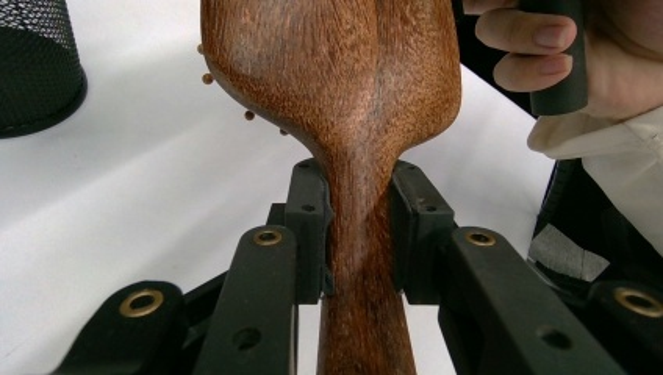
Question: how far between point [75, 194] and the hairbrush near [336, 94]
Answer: Approximately 168mm.

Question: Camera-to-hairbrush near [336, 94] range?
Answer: Around 80mm.

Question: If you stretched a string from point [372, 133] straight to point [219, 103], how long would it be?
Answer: It comes to 196mm.

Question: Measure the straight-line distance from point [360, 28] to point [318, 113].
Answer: About 24mm apart.

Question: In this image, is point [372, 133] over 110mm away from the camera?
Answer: no

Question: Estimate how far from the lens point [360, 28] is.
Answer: I'd estimate 83mm.

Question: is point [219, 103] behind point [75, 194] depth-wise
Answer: yes

